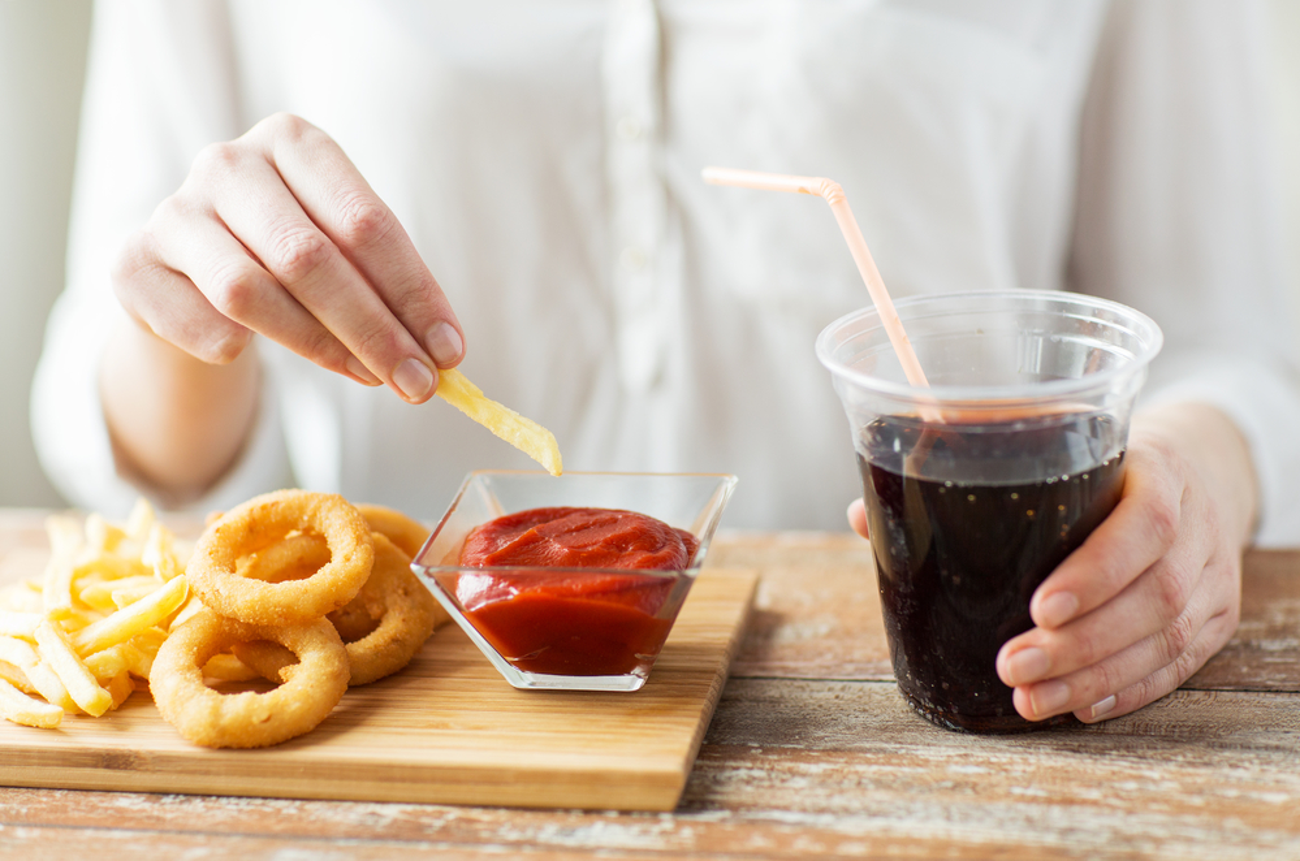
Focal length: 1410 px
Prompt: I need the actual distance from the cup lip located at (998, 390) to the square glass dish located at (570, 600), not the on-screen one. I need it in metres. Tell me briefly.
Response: Roughly 0.128 meters in a straight line.

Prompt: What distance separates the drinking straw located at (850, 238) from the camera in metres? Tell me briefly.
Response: The camera is 0.382 meters from the drinking straw located at (850, 238).

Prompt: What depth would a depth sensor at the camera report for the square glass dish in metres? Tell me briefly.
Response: About 0.386 meters from the camera.

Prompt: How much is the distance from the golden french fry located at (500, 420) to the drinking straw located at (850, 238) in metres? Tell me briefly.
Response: That's roughly 0.113 meters.

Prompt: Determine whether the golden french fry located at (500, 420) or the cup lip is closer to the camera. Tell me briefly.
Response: The cup lip is nearer.

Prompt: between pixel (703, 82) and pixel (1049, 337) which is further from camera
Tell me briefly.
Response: Pixel (703, 82) is more distant.

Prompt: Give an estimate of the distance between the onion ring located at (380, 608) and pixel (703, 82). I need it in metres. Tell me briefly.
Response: That's roughly 0.272 meters.

